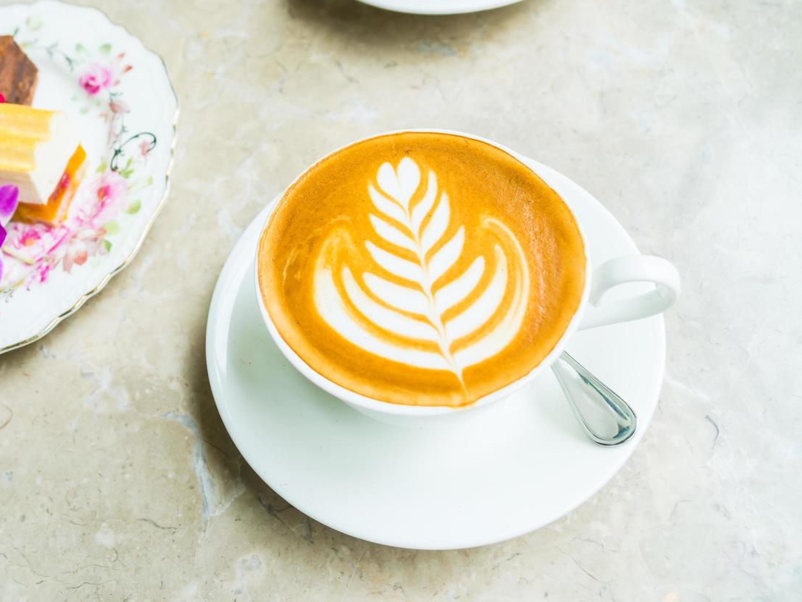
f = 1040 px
Q1. Which one is deeper in the image, the white coffee cup at pixel x=577, y=323 or the spot at x=701, y=194?
A1. The spot at x=701, y=194

Q2. Can you measure the white coffee cup at pixel x=577, y=323 to the floral dessert plate at pixel x=37, y=258?
A2. About 8.0 inches

Q3. Farther one, the white saucer with spoon at pixel x=429, y=462 or the layered cake slice at pixel x=30, y=158?
A3. The layered cake slice

